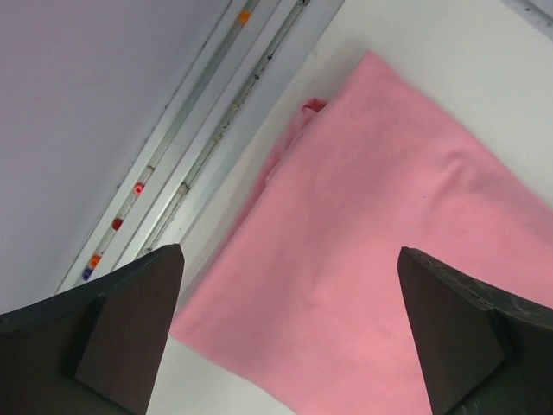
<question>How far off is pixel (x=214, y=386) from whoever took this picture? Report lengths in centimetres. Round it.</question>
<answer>It's about 30 centimetres away.</answer>
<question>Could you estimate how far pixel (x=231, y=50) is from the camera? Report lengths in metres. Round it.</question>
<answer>Somewhere near 0.27 metres.</answer>
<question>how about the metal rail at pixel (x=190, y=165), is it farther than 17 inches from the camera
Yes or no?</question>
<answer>No</answer>
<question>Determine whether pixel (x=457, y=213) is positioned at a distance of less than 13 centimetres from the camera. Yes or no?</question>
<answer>No</answer>
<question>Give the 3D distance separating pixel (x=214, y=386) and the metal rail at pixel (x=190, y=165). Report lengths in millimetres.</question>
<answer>About 176 millimetres apart.</answer>
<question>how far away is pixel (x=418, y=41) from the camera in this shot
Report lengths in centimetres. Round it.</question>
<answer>Maybe 25 centimetres.</answer>
